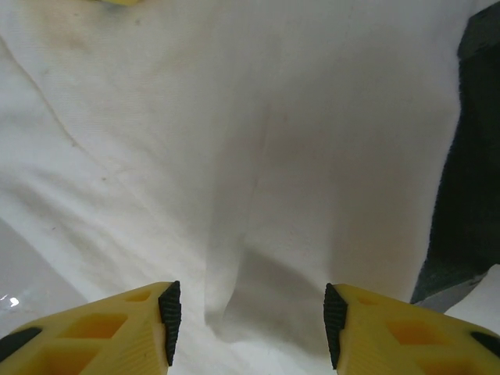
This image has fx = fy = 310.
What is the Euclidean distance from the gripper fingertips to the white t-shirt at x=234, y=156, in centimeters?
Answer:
4.6
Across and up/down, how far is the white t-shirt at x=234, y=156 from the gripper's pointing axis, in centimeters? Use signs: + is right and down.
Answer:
-0.6, -3.5
